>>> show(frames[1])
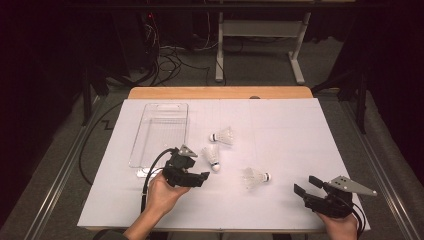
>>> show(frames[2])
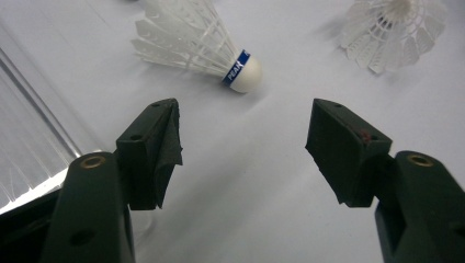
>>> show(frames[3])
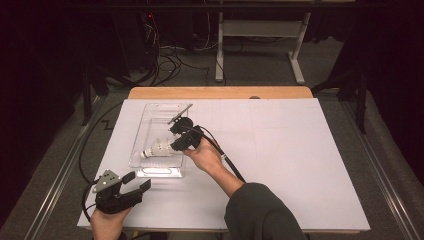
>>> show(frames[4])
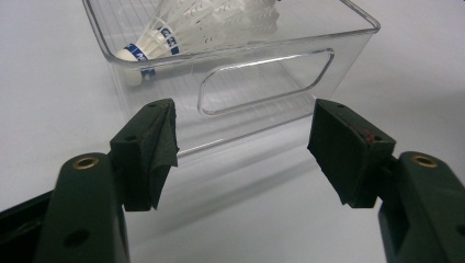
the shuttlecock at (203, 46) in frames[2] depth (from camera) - 13.9 centimetres
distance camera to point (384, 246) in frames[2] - 6.8 centimetres
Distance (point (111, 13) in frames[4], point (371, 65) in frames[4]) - 28.2 centimetres
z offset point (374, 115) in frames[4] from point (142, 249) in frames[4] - 9.6 centimetres
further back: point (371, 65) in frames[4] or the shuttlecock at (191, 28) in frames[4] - Point (371, 65) in frames[4]
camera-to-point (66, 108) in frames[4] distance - 15.8 centimetres
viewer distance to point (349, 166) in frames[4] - 8.1 centimetres
